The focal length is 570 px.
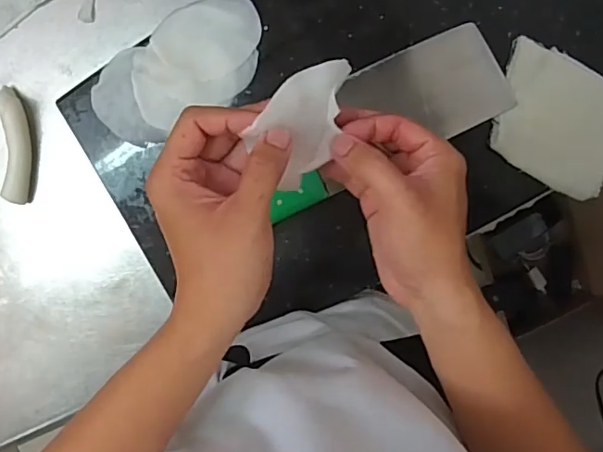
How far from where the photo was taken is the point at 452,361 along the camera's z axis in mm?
347

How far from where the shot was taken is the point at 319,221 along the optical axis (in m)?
0.542

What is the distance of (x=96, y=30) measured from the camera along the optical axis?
1.729 feet

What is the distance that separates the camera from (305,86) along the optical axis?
0.322m

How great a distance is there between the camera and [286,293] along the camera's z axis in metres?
0.533

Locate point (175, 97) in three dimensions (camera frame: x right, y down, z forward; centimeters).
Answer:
(-11.5, -12.2, 51.4)

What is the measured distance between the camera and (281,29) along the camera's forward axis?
505 mm

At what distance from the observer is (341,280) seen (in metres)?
0.545

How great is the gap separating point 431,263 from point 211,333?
0.438ft

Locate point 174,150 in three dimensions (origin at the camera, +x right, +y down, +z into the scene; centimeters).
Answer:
(-6.9, -4.2, 30.7)

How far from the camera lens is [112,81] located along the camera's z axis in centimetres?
51.0

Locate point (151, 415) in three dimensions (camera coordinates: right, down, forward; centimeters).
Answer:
(-8.7, 11.3, 31.6)

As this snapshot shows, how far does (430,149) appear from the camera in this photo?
351 millimetres
